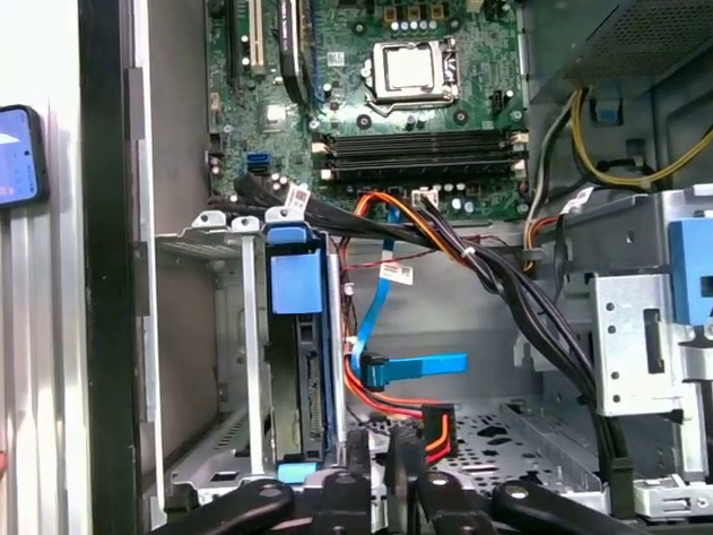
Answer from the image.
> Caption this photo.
A robot gripper reaches into an open desktop computer case.
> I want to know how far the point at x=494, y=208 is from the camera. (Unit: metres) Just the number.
0.344
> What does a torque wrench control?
How tightly a fastener is turned
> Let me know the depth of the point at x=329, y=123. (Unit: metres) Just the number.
0.346
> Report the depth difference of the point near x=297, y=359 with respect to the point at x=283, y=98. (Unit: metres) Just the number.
-0.143
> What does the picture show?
It shows the inside of a computer case with a green circuit board, bundled cables, metal drive bays and black gripper fingers at the bottom edge.
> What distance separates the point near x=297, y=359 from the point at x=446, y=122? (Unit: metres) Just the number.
0.230
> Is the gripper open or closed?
It looks nearly closed.
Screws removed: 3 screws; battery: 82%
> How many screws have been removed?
3 screws
